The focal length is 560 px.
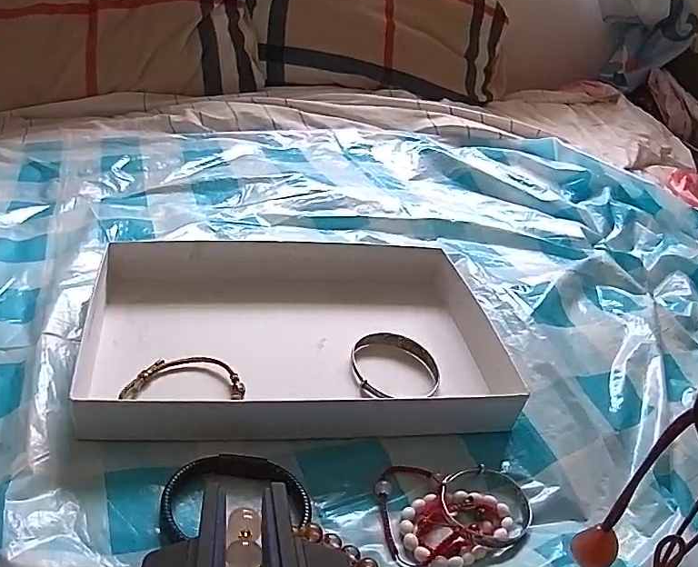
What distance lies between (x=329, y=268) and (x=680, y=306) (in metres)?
0.392

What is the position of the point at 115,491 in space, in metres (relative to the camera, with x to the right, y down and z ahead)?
(-0.124, 0.111, 0.268)

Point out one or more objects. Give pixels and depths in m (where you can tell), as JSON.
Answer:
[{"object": "dark red cord necklace", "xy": [592, 549]}, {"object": "black band", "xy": [179, 485]}, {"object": "silver bangle", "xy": [395, 364]}, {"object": "cord bracelet", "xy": [184, 374]}, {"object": "thin ring", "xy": [456, 520]}, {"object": "white box", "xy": [296, 419], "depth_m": 0.318}]

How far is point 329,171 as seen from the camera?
732mm

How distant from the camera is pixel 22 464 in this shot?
0.258m

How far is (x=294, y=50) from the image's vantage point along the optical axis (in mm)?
1001

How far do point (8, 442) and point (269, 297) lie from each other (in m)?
0.233

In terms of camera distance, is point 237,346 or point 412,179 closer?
point 237,346

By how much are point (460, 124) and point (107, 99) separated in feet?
1.947

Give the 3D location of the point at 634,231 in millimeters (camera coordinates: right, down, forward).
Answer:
(400, -83, 706)

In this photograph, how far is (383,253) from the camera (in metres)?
0.483

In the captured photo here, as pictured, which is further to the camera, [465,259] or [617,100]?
[617,100]

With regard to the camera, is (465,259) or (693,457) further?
(465,259)

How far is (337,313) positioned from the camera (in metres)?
0.447

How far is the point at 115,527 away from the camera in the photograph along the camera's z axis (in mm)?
248

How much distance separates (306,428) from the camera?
324 mm

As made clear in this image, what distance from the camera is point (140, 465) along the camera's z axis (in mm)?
286

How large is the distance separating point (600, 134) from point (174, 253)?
972 millimetres
